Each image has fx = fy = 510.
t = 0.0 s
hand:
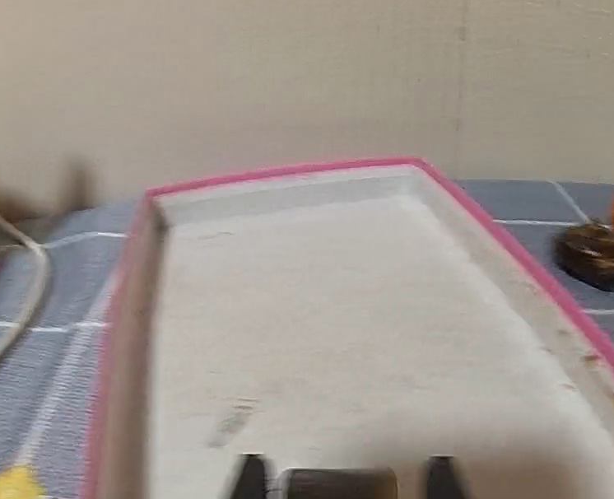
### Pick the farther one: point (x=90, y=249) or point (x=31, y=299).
point (x=90, y=249)

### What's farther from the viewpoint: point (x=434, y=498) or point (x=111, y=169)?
point (x=111, y=169)

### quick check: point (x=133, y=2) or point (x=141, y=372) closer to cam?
point (x=141, y=372)

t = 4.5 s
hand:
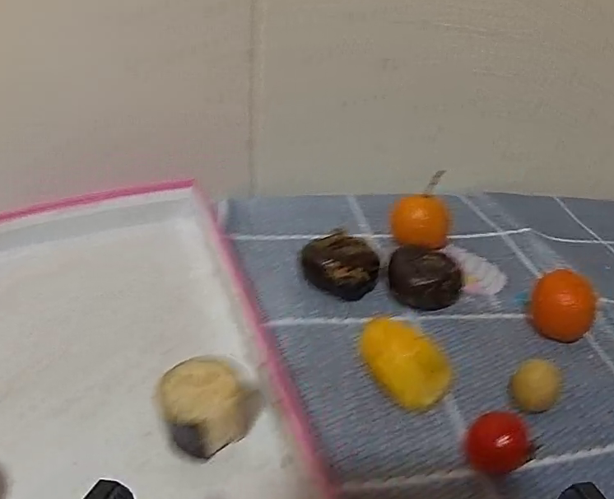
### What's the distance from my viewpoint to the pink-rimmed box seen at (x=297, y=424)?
0.160 metres

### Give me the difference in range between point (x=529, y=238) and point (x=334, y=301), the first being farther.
0.076 metres

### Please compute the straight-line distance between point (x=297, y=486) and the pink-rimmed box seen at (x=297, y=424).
0.028 metres

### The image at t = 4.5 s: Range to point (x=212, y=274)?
0.297 metres

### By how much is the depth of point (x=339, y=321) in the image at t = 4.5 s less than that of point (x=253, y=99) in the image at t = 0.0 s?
0.102 metres

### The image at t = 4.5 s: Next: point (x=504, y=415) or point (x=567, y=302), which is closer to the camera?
point (x=504, y=415)

